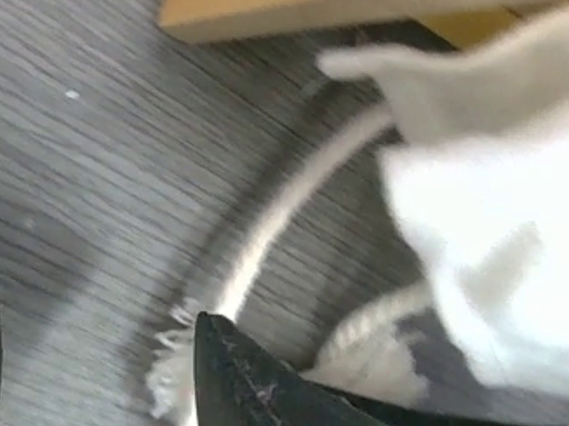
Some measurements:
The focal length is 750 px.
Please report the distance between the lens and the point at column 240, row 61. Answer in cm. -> 18.5 centimetres
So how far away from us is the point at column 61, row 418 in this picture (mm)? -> 170 millimetres
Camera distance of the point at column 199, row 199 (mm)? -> 183 millimetres
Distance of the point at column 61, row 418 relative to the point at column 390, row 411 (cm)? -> 7.8 centimetres
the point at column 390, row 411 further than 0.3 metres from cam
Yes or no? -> no
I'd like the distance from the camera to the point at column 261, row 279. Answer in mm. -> 197 millimetres
